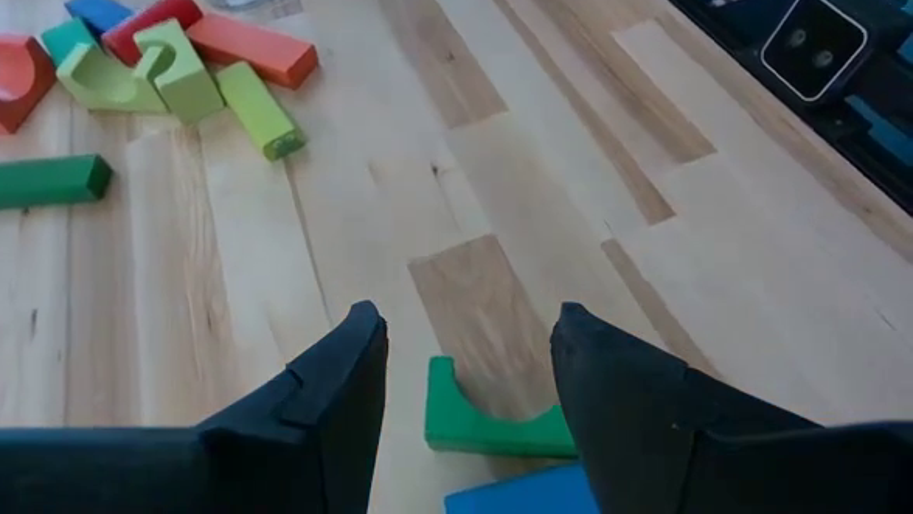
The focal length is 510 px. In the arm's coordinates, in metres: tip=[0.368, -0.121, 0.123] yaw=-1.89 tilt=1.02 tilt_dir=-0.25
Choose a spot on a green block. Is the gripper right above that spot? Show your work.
Green block: pixel (65, 180)
Spot straight below the gripper: (476, 443)
Gap right in the image ≈ -0.213 m
Gap up in the image ≈ 0.142 m
Image right, in the arm's axes = (cos(yaw), sin(yaw)) = (cos(-1.89), sin(-1.89)) = (-0.314, -0.949)
Image up, in the arm's axes = (-sin(yaw), cos(yaw)) = (0.949, -0.314)
Move = gap right × image right + gap up × image up = -0.213 × (-0.314, -0.949) + 0.142 × (0.949, -0.314) = (0.202, 0.158) m
Goal = tip + move = (0.368, -0.121) + (0.202, 0.158) = (0.570, 0.037) m
Length of the move = √(0.202² + 0.158²) = 0.256 m
Lined up (within 0.02 m)? 0.256 ≥ 0.02, so no
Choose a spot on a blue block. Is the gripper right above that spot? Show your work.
Blue block: pixel (548, 493)
Spot straight below the gripper: (476, 443)
Gap right in the image ≈ 0.024 m
Gap up in the image ≈ -0.013 m
Image right, in the arm's axes = (cos(yaw), sin(yaw)) = (cos(-1.89), sin(-1.89)) = (-0.314, -0.949)
Image up, in the arm's axes = (-sin(yaw), cos(yaw)) = (0.949, -0.314)
Move = gap right × image right + gap up × image up = 0.024 × (-0.314, -0.949) + (-0.013) × (0.949, -0.314) = (-0.020, -0.019) m
Goal = tip + move = (0.368, -0.121) + (-0.020, -0.019) = (0.348, -0.140) m
Length of the move = √((-0.020)² + (-0.019)²) = 0.028 m
Lined up (within 0.02 m)? 0.028 ≥ 0.02, so no
